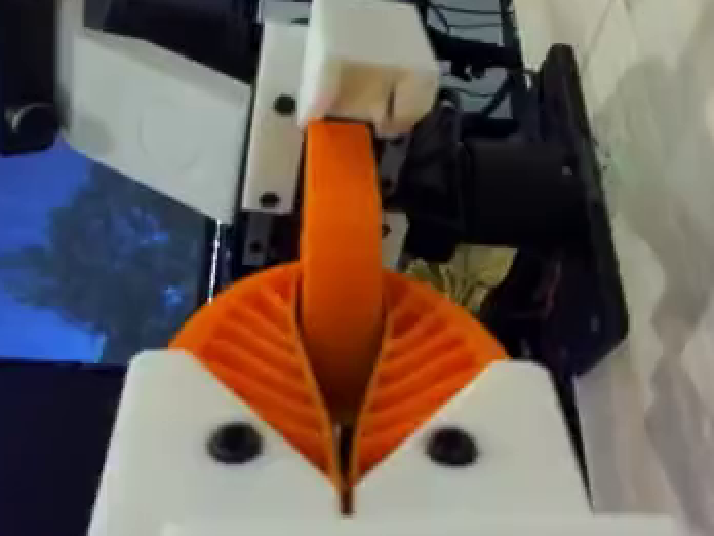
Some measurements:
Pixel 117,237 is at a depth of 2646 mm.
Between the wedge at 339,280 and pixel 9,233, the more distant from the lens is pixel 9,233.
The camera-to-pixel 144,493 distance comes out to 126 mm.
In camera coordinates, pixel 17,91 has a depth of 311 mm.
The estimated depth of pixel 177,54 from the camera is 307 mm.
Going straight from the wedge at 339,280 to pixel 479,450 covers 51 mm.
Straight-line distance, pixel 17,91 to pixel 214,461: 241 mm.
